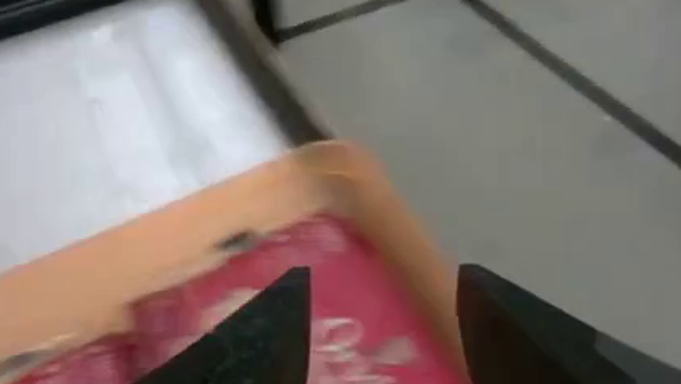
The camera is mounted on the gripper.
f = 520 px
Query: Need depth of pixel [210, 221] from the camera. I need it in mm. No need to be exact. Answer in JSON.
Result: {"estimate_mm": 236}
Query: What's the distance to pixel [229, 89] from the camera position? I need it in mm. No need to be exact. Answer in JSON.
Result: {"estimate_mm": 372}
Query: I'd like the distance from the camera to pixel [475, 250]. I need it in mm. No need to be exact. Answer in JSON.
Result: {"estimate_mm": 1247}
